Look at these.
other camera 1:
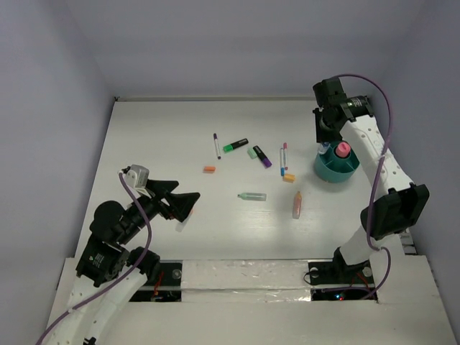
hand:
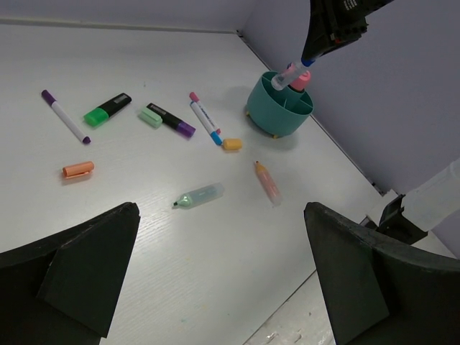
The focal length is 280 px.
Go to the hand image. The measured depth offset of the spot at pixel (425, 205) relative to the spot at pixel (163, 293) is four inches.
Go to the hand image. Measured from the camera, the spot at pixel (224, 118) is twenty-five inches away.
